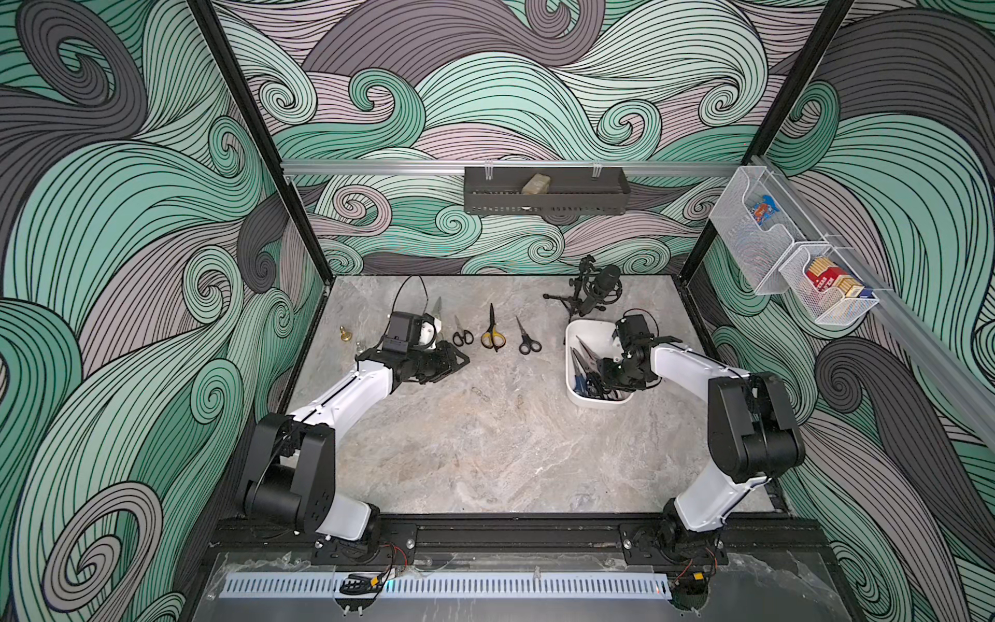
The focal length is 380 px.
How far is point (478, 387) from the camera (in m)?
0.979
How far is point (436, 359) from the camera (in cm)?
78.6
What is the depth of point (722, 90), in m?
0.847
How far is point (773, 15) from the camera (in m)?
0.731
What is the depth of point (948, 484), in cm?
55.9
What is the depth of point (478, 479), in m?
0.834
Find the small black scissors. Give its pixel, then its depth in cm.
(460, 336), 108.7 cm
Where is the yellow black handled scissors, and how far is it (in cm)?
(492, 337), 107.0 cm
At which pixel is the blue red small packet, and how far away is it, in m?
(762, 211), 0.856 m
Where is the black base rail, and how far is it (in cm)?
(697, 539), 64.8 cm
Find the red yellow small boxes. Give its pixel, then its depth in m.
(825, 273), 0.671 m
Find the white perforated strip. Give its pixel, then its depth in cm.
(534, 584), 71.1 cm
